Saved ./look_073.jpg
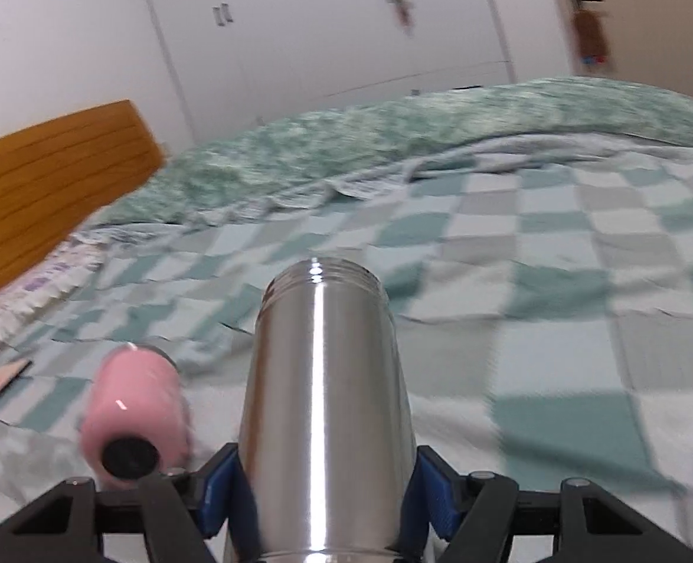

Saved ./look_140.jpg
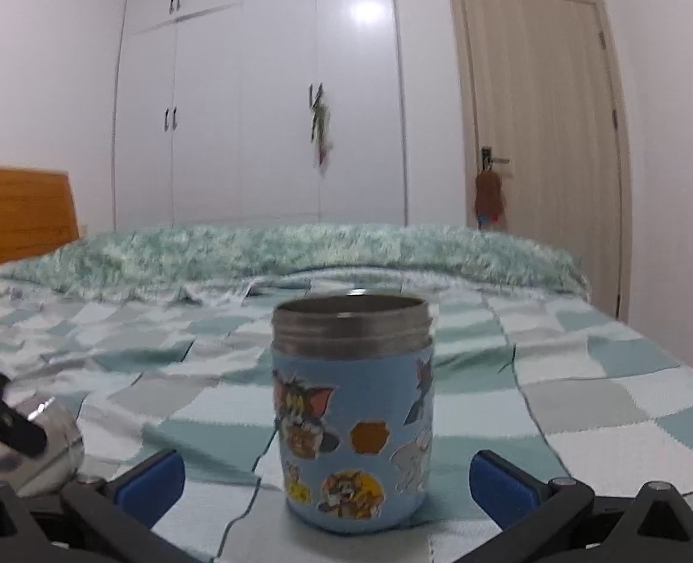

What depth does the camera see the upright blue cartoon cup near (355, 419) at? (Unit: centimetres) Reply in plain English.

From the look of it, the upright blue cartoon cup near (355, 419) is 17.6 cm from the camera.

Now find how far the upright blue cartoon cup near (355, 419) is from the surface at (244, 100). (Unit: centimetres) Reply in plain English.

From the surface at (244, 100) to the upright blue cartoon cup near (355, 419) it is 231.8 cm.

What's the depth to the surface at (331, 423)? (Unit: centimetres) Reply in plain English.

From the look of it, the surface at (331, 423) is 17.7 cm from the camera.

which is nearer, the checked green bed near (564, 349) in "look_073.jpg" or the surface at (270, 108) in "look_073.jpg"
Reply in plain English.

Looking at the checked green bed near (564, 349) in "look_073.jpg" and the surface at (270, 108) in "look_073.jpg", the camera sits closer to the checked green bed near (564, 349) in "look_073.jpg".

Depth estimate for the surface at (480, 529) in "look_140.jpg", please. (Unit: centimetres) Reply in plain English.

The z-distance from the camera to the surface at (480, 529) in "look_140.jpg" is 17.7 cm.

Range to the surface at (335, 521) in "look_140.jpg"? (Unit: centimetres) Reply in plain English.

The surface at (335, 521) in "look_140.jpg" is at a depth of 18.2 cm.

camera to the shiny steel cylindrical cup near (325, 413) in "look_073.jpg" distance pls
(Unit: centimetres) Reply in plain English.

The distance from the camera to the shiny steel cylindrical cup near (325, 413) in "look_073.jpg" is 11.2 cm.

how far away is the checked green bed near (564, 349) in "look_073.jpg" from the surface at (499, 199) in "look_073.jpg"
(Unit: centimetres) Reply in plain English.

In the real scene, the surface at (499, 199) in "look_073.jpg" and the checked green bed near (564, 349) in "look_073.jpg" are separated by 39.1 cm, point to point.

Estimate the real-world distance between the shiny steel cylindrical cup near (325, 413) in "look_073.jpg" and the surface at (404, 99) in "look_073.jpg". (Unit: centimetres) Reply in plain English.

The straight-line distance between the shiny steel cylindrical cup near (325, 413) in "look_073.jpg" and the surface at (404, 99) in "look_073.jpg" is 101.3 cm.

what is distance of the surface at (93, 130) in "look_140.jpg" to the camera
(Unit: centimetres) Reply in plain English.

Along the camera's viewing axis, the surface at (93, 130) in "look_140.jpg" is 213.6 cm out.

